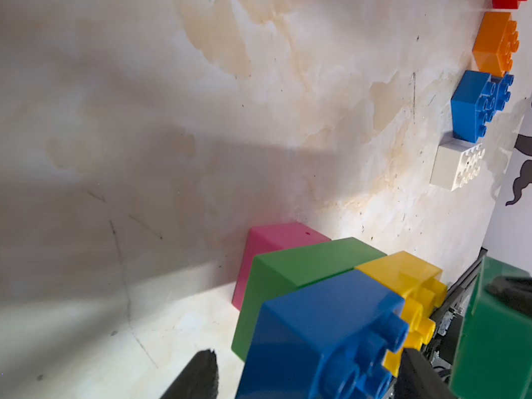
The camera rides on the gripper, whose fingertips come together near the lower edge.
Input: Give the lateral move that would center the gripper on the pink brick located at (271, 237). Use centimeters. Roughly is fine.
Output: 1 left
Input: In the robot's wrist image, does the tool tip move up or down to aim at the pink brick located at (271, 237)?
Output: up
Input: How much up or down, in gripper terms, separates the jaws' aim from the blue brick located at (328, 329) in centimeters? Roughly is fine.
Output: 2 up
Input: how much left or right till im lined up with the green brick located at (506, 342)
Use centimeters. Roughly is fine.
Output: 6 right
